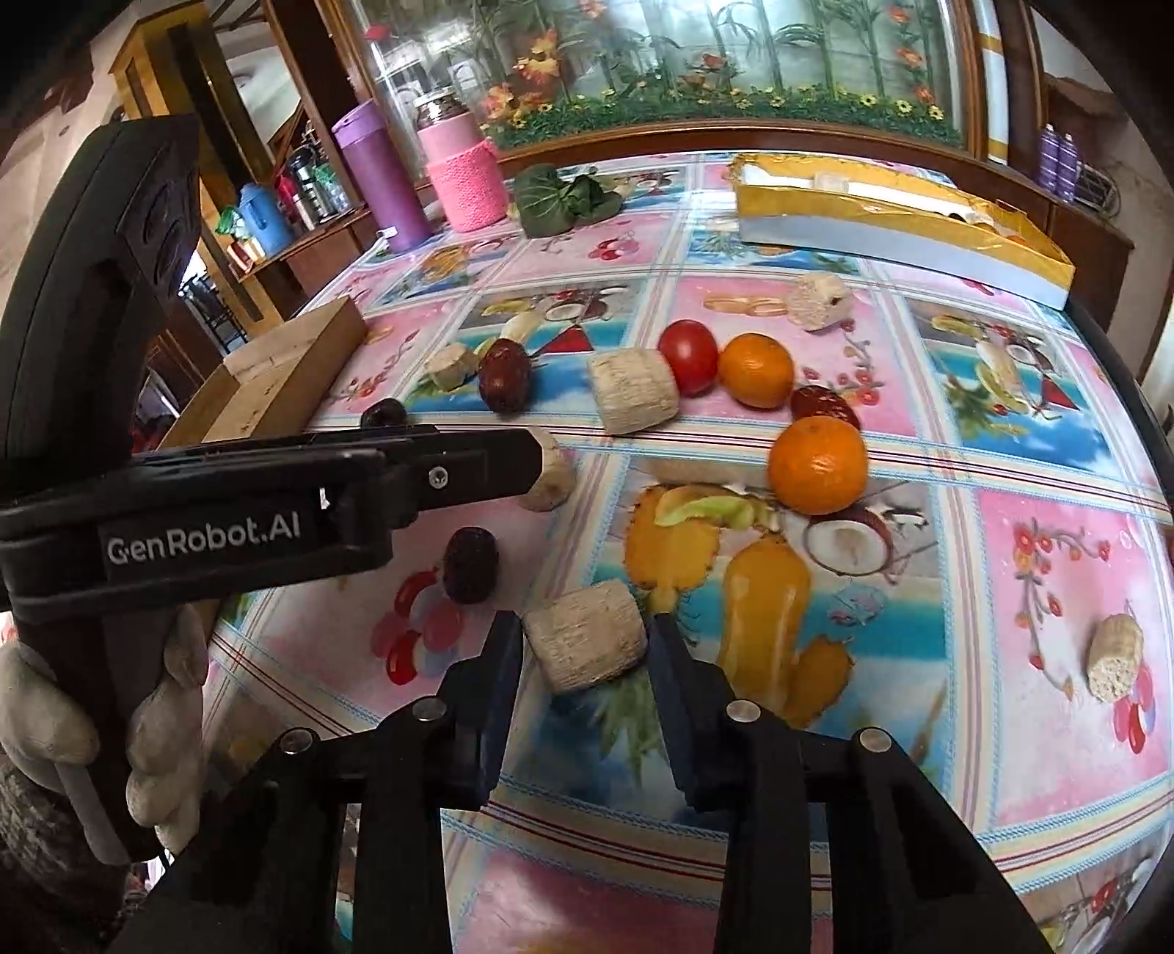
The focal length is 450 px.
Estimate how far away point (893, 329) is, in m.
0.190
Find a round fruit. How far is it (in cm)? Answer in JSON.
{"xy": [817, 468], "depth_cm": 12.6}
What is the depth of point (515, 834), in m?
0.103
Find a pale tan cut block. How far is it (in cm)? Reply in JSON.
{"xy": [588, 637], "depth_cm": 11.7}
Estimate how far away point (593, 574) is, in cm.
15.2
